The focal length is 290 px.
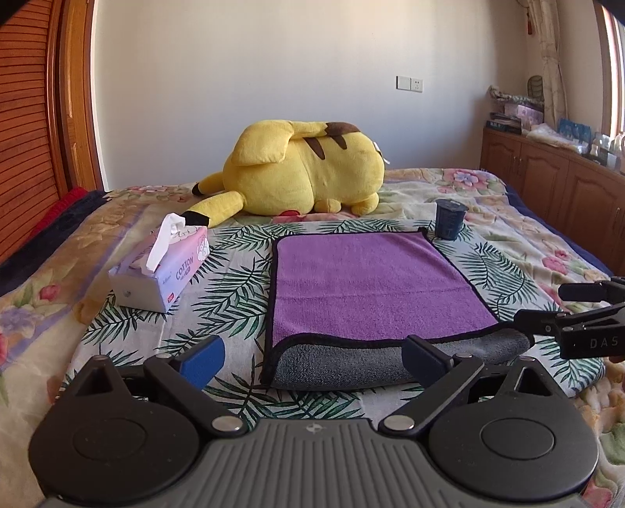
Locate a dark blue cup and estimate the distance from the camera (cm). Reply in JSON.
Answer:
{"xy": [449, 218], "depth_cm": 48.5}

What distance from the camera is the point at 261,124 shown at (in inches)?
22.40

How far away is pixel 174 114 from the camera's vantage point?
130.3cm

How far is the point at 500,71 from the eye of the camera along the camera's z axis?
1.277 m

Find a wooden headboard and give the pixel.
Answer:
(27, 117)

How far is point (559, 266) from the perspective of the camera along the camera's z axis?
0.466m

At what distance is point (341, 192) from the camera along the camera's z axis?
2.092ft

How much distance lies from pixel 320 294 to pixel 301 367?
0.138m

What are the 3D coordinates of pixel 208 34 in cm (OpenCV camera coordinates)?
(-57.5, -125.7, 108.3)

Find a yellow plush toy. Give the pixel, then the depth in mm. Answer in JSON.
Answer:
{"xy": [305, 176], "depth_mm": 609}

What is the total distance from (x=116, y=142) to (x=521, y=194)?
7.730 ft

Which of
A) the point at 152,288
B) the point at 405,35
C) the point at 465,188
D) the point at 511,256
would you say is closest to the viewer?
the point at 152,288

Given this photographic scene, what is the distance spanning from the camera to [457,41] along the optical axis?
46.81 inches

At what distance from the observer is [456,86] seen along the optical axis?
135.2 centimetres

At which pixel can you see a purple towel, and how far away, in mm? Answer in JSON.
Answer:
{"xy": [366, 281], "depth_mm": 378}

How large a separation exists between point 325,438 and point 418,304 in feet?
1.008

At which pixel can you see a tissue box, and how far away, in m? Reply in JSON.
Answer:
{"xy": [163, 265], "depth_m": 0.314}

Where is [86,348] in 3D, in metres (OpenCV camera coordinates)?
(-0.269, 0.092, 0.253)

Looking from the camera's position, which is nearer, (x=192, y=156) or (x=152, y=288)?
(x=152, y=288)

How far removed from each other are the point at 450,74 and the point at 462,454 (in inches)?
75.61

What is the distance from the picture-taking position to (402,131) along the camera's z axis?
150.3 cm

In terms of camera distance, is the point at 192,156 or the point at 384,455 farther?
the point at 192,156
